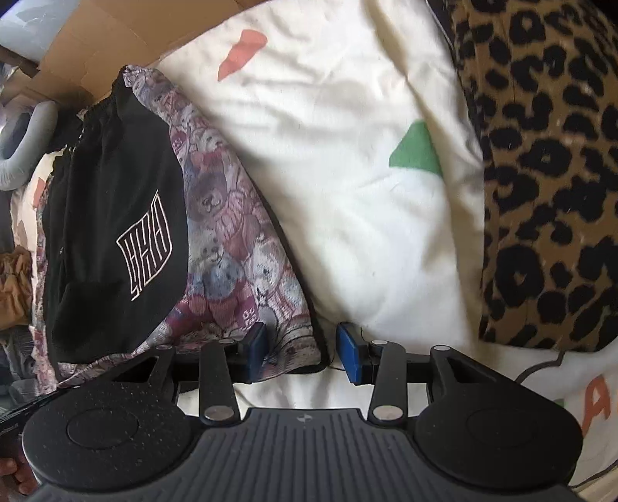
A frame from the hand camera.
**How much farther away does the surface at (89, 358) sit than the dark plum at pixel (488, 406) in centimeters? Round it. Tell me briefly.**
I can't find the dark plum in this picture.

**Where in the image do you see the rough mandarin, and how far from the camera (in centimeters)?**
I don't see the rough mandarin anywhere in the frame.

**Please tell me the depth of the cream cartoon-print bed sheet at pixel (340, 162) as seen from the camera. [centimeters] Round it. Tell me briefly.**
Estimated at 17 centimetres.

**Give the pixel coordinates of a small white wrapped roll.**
The camera can't see the small white wrapped roll from here.

